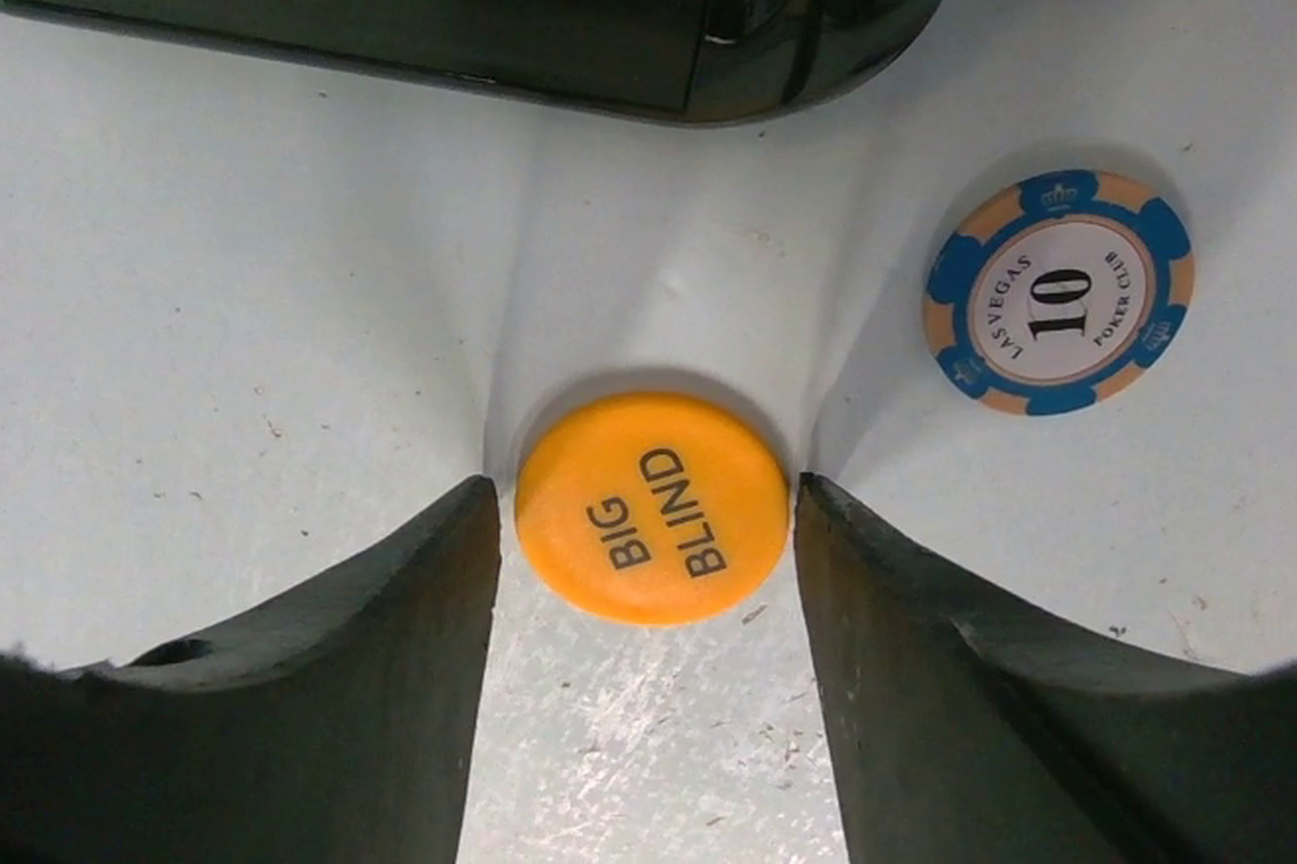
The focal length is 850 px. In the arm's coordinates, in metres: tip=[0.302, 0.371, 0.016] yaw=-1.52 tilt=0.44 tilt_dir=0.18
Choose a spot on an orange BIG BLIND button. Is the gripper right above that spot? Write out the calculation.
Orange BIG BLIND button: at (650, 494)
Going straight down, the gripper lands at: (645, 492)
Error right in the image ≈ 0.001 m
Error up in the image ≈ 0.002 m
Image right, in the arm's axes = (cos(yaw), sin(yaw)) = (cos(-1.52), sin(-1.52)) = (0.051, -0.999)
Image up, in the arm's axes = (-sin(yaw), cos(yaw)) = (0.999, 0.051)
Move = error right × image right + error up × image up = 0.001 × (0.051, -0.999) + 0.002 × (0.999, 0.051) = (0.002, -0.001) m
New position = tip + move = (0.302, 0.371) + (0.002, -0.001) = (0.304, 0.370) m
Length of the move = √(0.002² + (-0.001)²) = 0.002 m
Lined up (within 0.02 m)? 0.002 < 0.02, so yes
